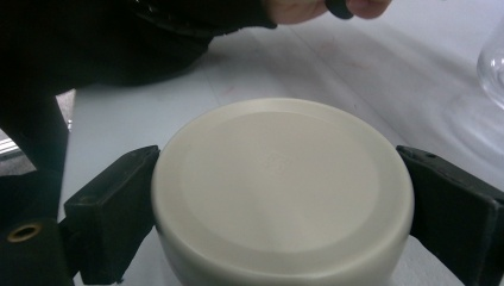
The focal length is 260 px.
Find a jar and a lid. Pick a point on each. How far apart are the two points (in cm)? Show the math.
Jar: pixel (490, 66), depth ≈ 18.5 cm
Lid: pixel (279, 179), depth ≈ 7.5 cm
Gap in the image plane ≈ 17.6 cm
Depth gap = 18.5 - 7.5 = 11.0 cm
Total distance = √(gap in the image plane² + depth gap²) = √(17.6² + 11.0²) = 20.8 cm
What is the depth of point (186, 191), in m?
0.072
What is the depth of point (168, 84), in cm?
20.7
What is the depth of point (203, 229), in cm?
6.4
